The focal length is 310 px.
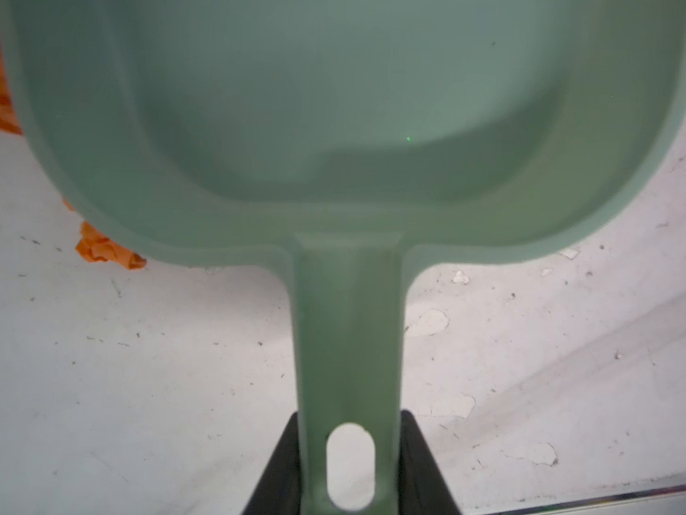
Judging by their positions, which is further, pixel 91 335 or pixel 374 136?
pixel 91 335

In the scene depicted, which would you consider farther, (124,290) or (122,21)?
(124,290)

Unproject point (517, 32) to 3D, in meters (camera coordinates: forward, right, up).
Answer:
(0.084, 0.048, 0.058)

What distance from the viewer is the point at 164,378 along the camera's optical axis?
14.5 cm

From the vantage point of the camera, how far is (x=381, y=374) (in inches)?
2.74

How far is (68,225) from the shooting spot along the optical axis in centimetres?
11.5

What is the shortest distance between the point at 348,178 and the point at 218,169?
1.60 inches

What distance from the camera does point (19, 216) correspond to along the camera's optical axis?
115 millimetres

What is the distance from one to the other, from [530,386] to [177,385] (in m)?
0.159

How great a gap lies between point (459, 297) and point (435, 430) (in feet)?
0.234

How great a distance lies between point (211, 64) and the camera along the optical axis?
0.301 feet

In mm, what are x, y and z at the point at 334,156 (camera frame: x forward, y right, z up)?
(98, -2, 30)

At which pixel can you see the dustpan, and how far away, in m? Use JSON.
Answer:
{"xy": [350, 96], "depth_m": 0.093}

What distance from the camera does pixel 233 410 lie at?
0.152 m

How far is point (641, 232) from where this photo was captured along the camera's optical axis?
108 millimetres

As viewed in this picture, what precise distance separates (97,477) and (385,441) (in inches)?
7.46

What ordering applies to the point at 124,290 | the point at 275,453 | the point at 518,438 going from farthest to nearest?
1. the point at 518,438
2. the point at 124,290
3. the point at 275,453

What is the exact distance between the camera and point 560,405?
0.474 feet
